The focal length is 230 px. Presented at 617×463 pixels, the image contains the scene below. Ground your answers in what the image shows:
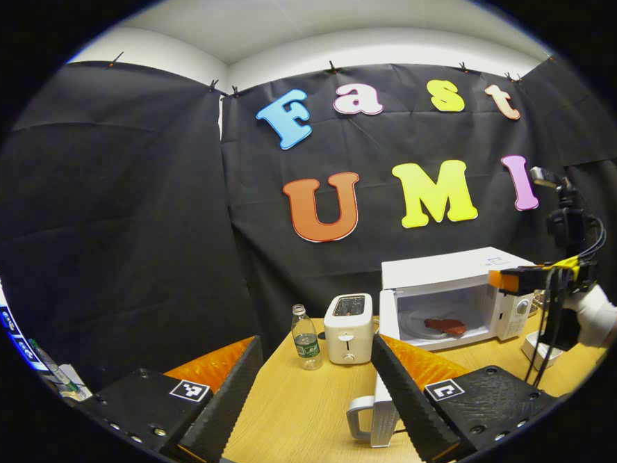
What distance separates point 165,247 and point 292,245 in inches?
19.11

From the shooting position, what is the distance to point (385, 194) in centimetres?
82.3

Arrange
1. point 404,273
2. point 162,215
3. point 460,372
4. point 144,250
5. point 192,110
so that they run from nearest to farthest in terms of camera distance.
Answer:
1. point 460,372
2. point 404,273
3. point 144,250
4. point 162,215
5. point 192,110

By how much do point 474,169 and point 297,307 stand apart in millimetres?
927

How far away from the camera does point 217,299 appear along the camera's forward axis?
769 millimetres

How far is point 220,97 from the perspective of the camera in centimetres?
92.6

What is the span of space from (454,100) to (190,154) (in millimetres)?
1215

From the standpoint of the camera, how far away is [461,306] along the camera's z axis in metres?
0.54

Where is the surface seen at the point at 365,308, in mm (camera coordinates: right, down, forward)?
(142, 218, 512)

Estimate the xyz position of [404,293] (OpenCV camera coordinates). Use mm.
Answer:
(202, 146, 419)

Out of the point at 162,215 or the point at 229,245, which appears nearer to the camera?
the point at 162,215

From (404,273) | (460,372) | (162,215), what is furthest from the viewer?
(162,215)

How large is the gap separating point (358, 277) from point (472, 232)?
53.1 cm

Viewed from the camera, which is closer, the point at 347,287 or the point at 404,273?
the point at 404,273

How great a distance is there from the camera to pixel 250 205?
892 mm

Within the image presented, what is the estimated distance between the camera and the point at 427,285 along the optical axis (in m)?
0.40

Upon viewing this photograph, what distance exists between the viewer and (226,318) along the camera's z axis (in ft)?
2.56

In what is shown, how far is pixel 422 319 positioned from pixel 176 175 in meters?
1.00

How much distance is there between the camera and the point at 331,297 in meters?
0.85

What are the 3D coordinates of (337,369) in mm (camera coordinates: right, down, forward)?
(69, 399, 461)

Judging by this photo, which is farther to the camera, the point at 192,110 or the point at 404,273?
the point at 192,110

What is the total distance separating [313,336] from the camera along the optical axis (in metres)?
0.47

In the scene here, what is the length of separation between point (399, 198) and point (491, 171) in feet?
1.59
